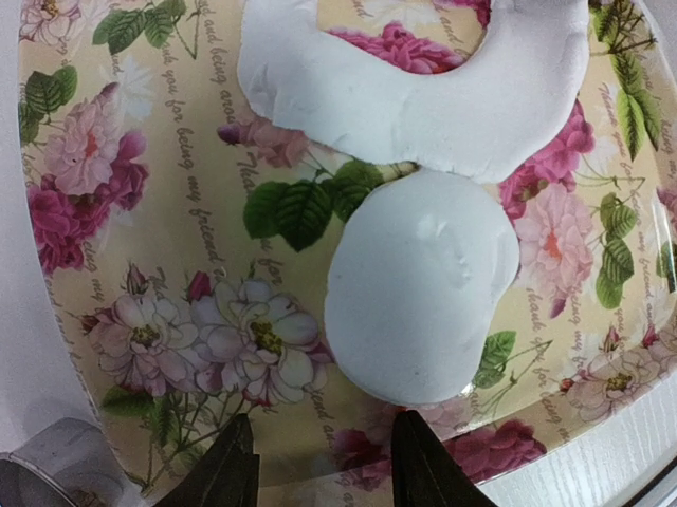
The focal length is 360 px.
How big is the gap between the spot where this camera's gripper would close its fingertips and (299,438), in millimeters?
11

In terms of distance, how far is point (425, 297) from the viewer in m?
0.084

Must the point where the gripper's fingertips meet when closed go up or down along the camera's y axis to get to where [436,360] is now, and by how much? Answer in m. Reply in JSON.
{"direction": "up", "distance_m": 0.023}

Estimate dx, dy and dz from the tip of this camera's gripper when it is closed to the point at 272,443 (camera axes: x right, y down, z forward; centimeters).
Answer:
(-1.7, 0.7, 0.3)

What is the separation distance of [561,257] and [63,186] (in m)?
0.154

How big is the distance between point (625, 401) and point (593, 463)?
41 mm

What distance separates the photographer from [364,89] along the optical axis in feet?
0.291

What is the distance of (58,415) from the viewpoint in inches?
3.98

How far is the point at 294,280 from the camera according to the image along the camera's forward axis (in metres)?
0.093

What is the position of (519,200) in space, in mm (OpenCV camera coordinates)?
(53, -13, 91)

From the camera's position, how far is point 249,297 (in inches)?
3.70

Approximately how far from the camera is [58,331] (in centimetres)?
9.9

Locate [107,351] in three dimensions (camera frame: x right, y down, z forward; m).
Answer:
(-0.068, 0.032, 0.092)

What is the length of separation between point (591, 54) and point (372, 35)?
0.078 metres

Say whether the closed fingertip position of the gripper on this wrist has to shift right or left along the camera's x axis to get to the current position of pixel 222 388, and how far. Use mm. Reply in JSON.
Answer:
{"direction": "left", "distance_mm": 31}

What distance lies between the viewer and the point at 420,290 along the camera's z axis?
0.084 m

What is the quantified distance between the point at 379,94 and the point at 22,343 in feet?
0.500

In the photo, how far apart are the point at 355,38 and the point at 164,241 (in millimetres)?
79

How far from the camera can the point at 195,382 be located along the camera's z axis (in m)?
0.096

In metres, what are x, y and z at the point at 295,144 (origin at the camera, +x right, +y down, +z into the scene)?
(-0.009, -0.027, 0.092)

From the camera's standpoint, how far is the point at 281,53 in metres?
0.091

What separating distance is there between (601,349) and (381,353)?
0.078 metres
